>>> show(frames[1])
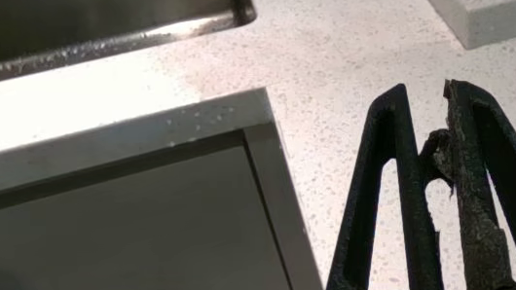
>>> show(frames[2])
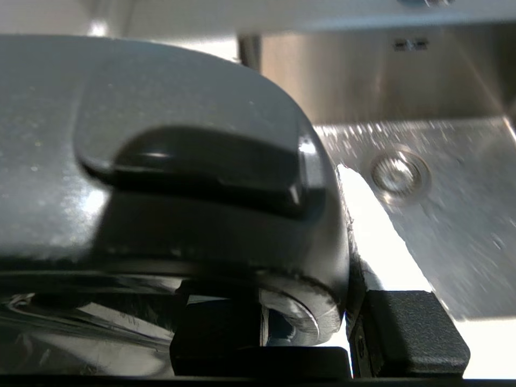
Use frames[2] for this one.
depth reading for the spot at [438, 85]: 564 millimeters
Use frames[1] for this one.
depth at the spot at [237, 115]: 555 millimeters
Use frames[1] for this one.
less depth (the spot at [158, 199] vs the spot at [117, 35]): the spot at [158, 199]
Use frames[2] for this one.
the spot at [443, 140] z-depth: 633 millimeters
